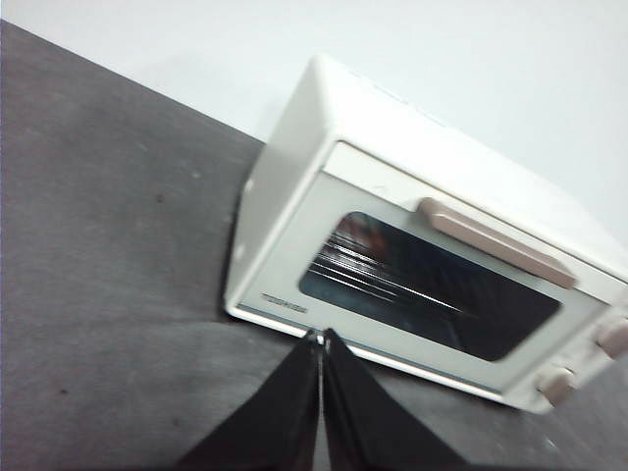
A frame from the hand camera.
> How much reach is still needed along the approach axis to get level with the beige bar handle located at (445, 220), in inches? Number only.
6.7
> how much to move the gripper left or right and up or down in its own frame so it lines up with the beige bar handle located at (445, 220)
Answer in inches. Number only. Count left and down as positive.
[-3.1, 0.8]
